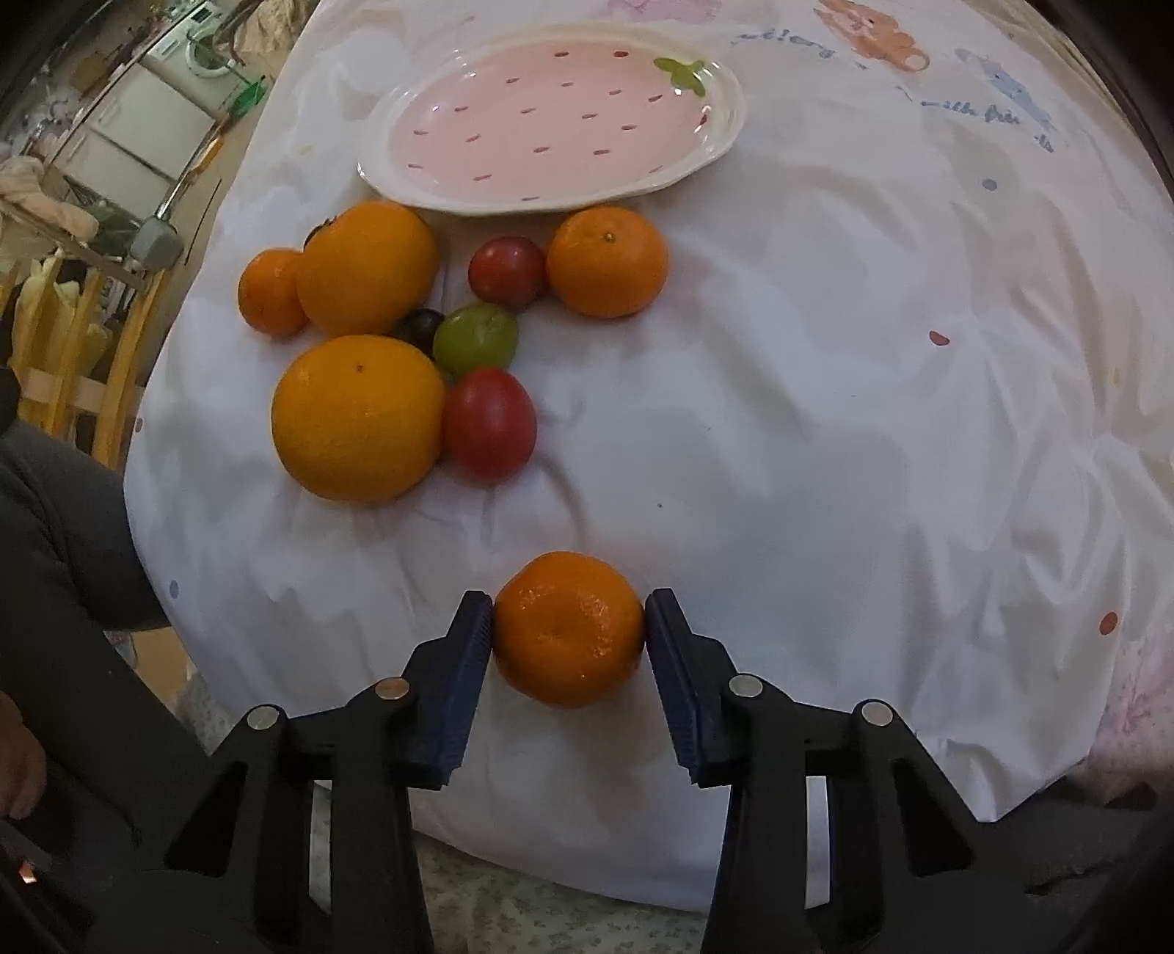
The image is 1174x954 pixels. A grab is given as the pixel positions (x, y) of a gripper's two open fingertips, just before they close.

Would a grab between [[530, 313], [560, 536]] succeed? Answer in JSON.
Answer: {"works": false, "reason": "slips"}

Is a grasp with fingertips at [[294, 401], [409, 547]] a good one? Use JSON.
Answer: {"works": true}

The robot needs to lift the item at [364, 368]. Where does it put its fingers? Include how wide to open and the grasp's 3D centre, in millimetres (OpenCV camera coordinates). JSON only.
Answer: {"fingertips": [[376, 539], [397, 327]], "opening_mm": 81, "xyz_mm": [-65, -22, 149]}

